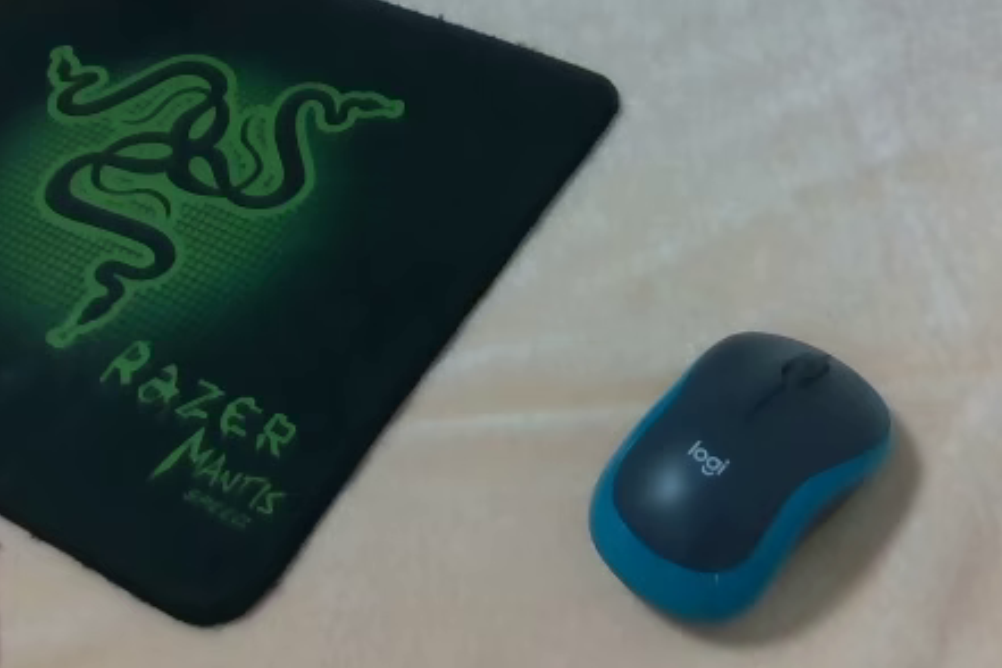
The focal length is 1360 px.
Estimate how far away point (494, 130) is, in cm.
51.5
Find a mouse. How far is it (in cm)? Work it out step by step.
Pixel: (764, 439)
Endpoints: (627, 586), (837, 360)
Span in the image = sqrt((837 - 627)^2 + (586 - 360)^2) = 309 px
True span ≈ 9.1 cm
Depth = focal length * true span / span in the image = 1360 * 9.1 / 309 = 40.1 cm
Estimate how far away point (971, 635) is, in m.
0.369
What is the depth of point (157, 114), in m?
0.538
